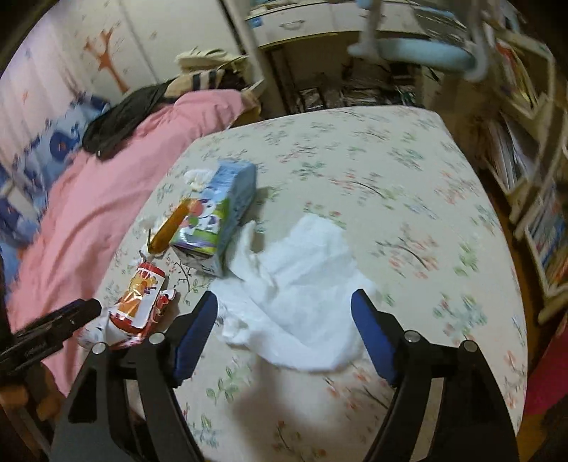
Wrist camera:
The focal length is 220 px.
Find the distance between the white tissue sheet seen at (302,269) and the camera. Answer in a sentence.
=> Seen from the camera, the white tissue sheet seen at (302,269) lies at a depth of 17.1 cm.
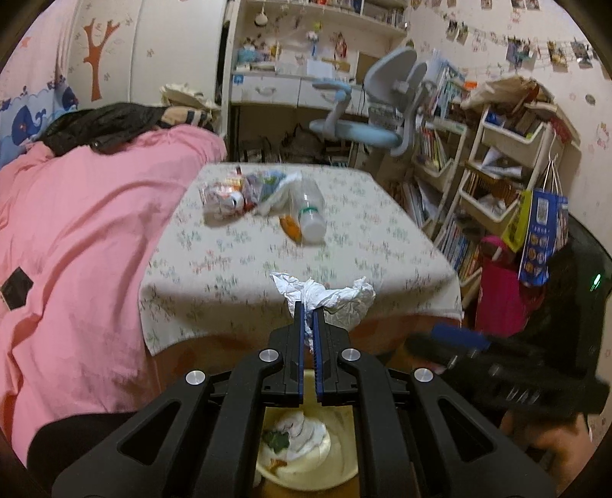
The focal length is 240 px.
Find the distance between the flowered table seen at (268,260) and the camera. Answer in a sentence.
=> Seen from the camera, the flowered table seen at (268,260) lies at a depth of 32.8 cm.
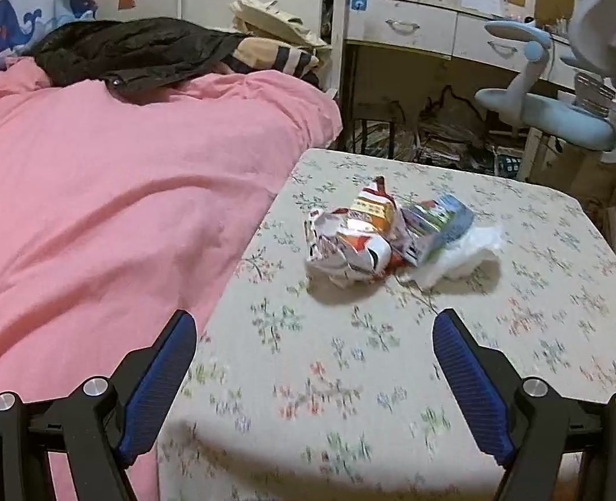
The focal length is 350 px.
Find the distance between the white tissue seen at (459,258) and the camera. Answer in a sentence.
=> Seen from the camera, the white tissue seen at (459,258) lies at a depth of 31.9 cm.
